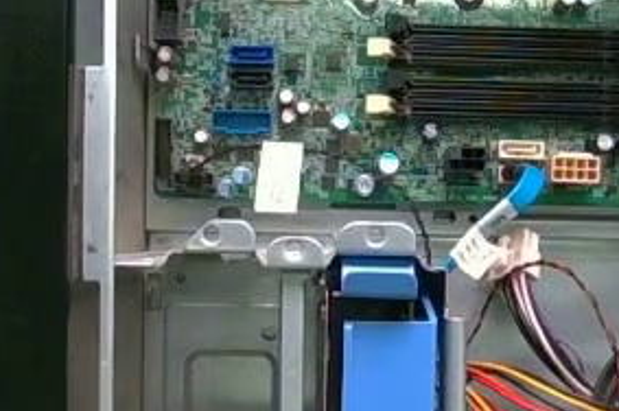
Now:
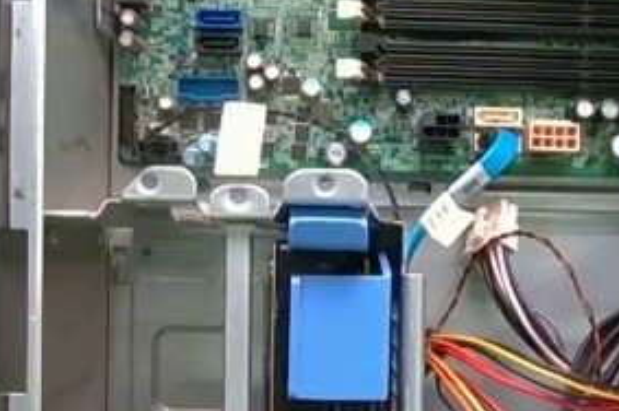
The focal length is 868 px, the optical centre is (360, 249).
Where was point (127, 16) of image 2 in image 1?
[164, 52]
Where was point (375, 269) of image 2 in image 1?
[420, 314]
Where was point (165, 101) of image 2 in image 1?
[199, 134]
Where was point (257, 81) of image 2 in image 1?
[288, 116]
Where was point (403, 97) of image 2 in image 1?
[430, 130]
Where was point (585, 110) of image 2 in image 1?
[605, 143]
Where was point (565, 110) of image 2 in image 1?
[585, 142]
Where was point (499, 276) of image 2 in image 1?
[523, 303]
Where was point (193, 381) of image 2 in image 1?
[225, 403]
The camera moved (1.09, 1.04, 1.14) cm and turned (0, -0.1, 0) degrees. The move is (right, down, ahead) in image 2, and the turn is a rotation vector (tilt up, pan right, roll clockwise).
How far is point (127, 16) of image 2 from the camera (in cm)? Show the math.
Match in image 1: (164, 52)
Lens distortion: small
Without the rotation = (164, 52) rotated by (0, 0.1, 0) degrees = (166, 52)
Disparity in x = 166 - 127 = 39 px
Pixels from centre = 166 - 360 = -194 px
Depth = (focal length × move right - pixels from centre × move ahead) / disparity = (868 × 1.09 - (-194) × 1.14) / 39 = (946.12 - (-221.16)) / 39 = 1167.28 / 39 = 29.9 cm
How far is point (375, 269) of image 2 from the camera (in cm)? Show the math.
Match in image 1: (420, 314)
Lens distortion: small
Without the rotation = (420, 314) rotated by (0, 0.1, 0) degrees = (422, 314)
Disparity in x = 422 - 375 = 47 px
Pixels from centre = 422 - 360 = 62 px
Depth = (focal length × move right - pixels from centre × move ahead) / disparity = (868 × 1.09 - 62 × 1.14) / 47 = (946.12 - 70.68) / 47 = 875.44 / 47 = 18.6 cm
